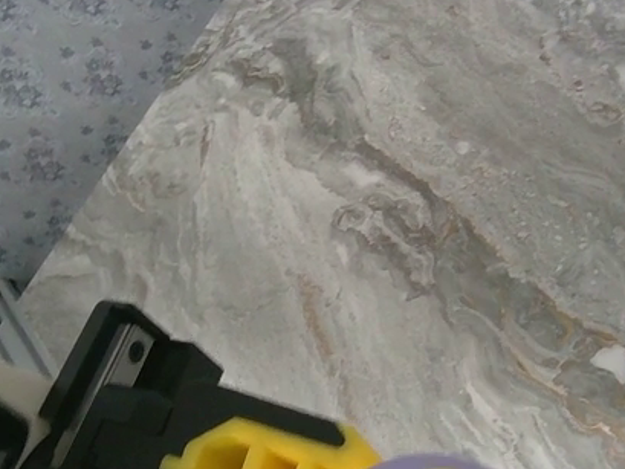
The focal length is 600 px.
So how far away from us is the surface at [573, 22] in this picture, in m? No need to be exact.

roughly 0.41 m

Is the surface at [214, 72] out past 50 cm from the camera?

yes

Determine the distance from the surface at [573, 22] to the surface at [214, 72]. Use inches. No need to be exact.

roughly 14 in

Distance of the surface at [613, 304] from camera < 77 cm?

yes

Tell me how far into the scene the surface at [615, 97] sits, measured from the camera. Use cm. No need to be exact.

roughly 38 cm

